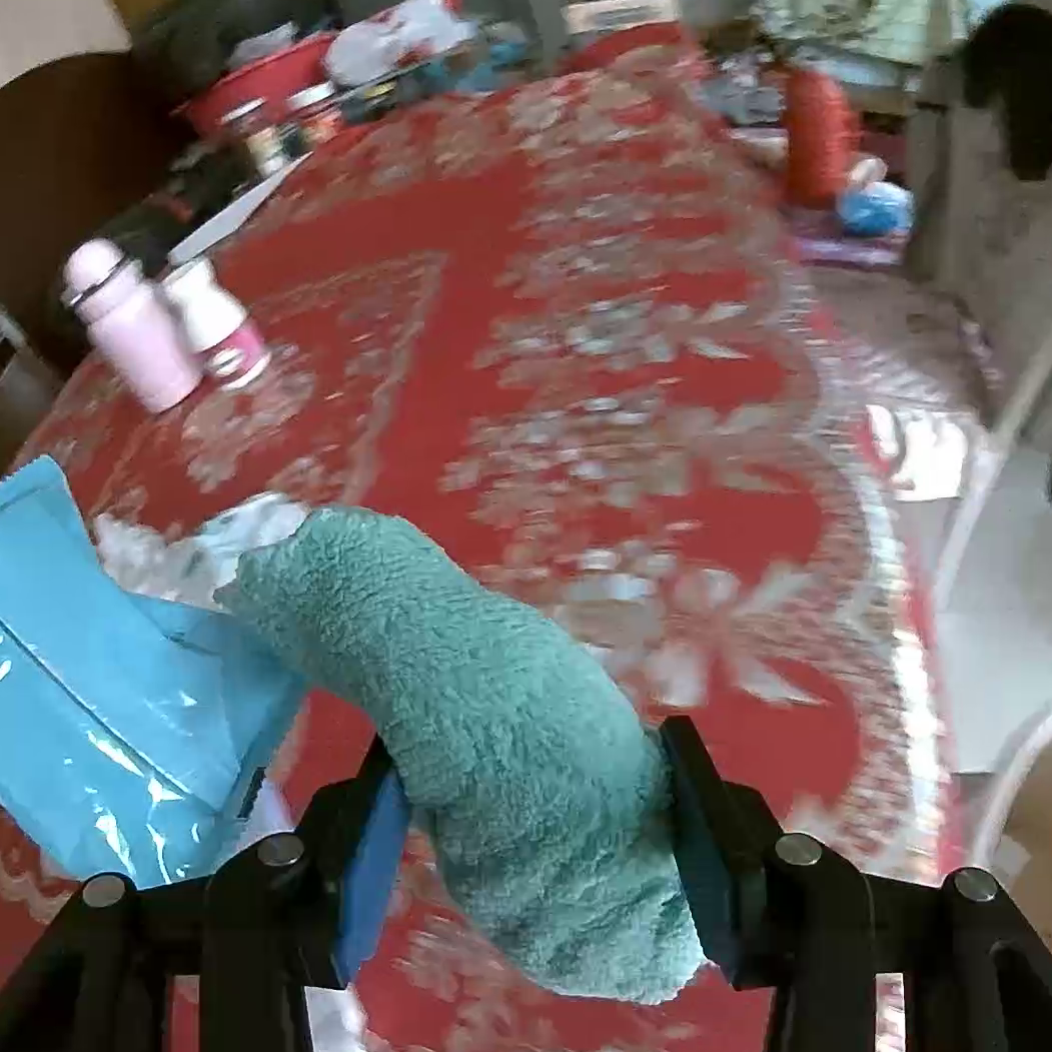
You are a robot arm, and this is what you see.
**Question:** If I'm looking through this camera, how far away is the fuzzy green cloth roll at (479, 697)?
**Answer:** 0.097 m

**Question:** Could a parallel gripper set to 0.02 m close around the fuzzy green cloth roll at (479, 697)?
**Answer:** no

